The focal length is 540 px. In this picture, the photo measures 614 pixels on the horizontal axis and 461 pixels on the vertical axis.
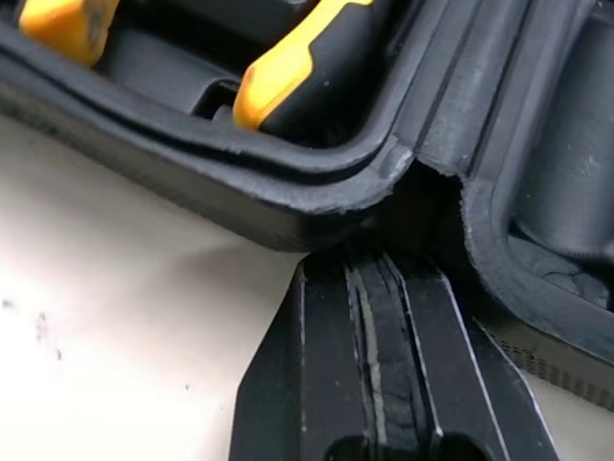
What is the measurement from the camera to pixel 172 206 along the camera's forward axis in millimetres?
97

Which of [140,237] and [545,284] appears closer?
[545,284]

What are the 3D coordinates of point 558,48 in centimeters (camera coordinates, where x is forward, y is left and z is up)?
(8.3, -4.0, 2.9)

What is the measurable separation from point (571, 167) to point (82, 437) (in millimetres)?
96

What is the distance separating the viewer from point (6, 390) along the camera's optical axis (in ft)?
0.286

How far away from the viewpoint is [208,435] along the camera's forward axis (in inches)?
3.38

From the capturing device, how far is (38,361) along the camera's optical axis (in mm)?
89

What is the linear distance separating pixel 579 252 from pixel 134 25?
88 millimetres

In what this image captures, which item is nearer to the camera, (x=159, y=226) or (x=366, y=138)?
(x=366, y=138)

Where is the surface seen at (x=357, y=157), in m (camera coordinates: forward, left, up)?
(0.066, -0.006, 0.009)

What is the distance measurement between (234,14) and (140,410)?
0.066m

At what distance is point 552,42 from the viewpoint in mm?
83

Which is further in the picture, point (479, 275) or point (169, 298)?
point (169, 298)

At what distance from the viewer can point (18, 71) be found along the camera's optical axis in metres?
0.072

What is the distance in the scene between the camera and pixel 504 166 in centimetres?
7.3

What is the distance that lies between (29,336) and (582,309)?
0.278ft

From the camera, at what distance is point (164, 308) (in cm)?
9.3

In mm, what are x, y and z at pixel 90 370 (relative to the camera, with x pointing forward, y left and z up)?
(89, 35, -23)

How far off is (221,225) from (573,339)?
58 millimetres

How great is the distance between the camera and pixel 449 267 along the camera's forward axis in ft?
0.234
